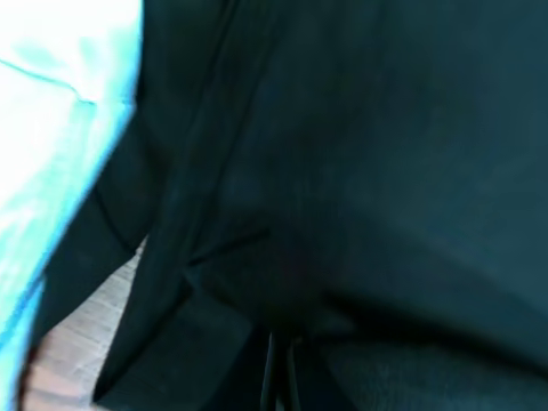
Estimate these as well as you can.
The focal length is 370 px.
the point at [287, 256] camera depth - 146 mm
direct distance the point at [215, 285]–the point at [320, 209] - 52 mm
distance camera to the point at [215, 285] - 148 mm
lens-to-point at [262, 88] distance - 127 mm
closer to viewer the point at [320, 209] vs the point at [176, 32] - The point at [176, 32]
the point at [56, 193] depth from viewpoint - 128 mm
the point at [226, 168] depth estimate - 136 mm
